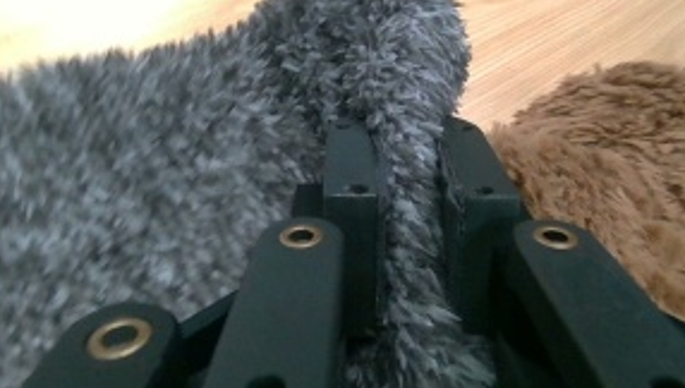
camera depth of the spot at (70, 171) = 16.5 cm
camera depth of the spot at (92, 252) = 15.3 cm
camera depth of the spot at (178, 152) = 16.7 cm
